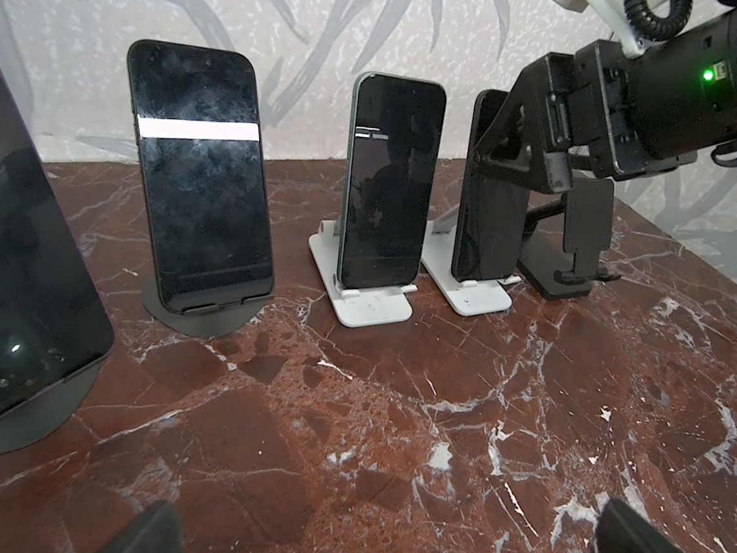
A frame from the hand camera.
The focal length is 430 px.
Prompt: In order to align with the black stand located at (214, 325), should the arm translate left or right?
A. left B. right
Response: A.

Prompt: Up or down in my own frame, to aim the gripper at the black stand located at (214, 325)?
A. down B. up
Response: A.

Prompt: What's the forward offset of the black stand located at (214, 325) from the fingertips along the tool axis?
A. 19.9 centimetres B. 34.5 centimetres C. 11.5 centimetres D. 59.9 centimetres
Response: A.

